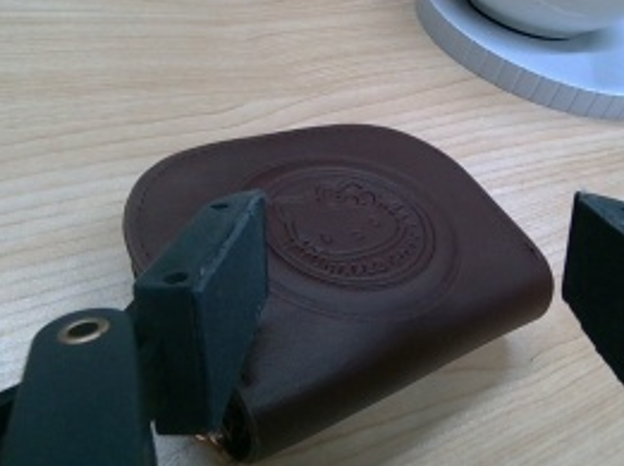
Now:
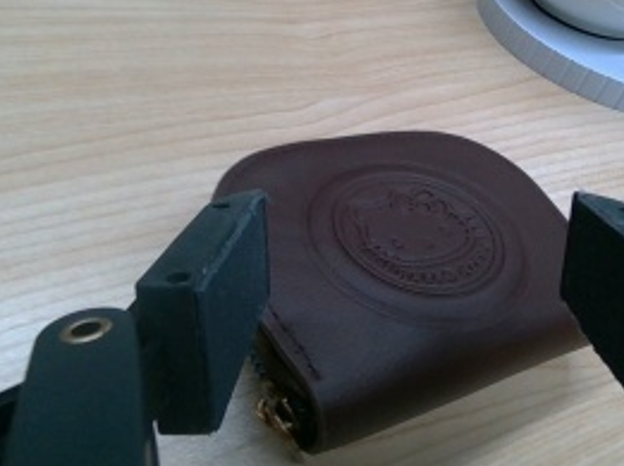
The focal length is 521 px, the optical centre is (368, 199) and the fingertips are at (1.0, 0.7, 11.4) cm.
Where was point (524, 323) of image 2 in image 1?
[458, 308]
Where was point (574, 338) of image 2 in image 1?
[511, 319]
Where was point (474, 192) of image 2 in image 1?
[406, 183]
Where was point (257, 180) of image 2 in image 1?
[175, 182]
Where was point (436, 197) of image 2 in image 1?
[365, 189]
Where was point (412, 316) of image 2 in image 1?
[342, 310]
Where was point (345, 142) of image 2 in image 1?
[271, 139]
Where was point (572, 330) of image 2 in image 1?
[508, 311]
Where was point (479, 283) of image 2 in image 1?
[411, 272]
